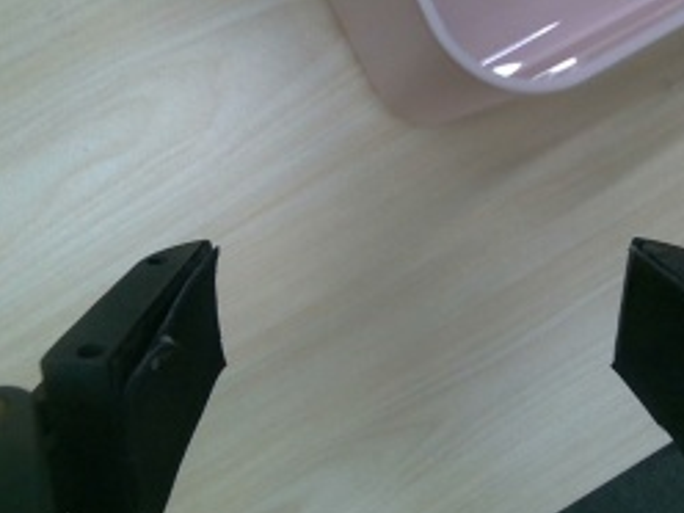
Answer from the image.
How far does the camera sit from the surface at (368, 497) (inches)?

Roughly 10.8 in from the viewpoint.

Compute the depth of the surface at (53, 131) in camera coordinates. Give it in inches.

About 9.5 in from the camera.

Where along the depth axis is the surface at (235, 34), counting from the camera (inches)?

It's roughly 9.6 in from the lens.

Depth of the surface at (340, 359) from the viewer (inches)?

Looks like 10.4 in.

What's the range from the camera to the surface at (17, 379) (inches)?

Roughly 10.0 in from the viewpoint.

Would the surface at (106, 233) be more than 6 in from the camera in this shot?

Yes

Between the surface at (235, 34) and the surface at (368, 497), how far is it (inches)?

About 8.3 in.

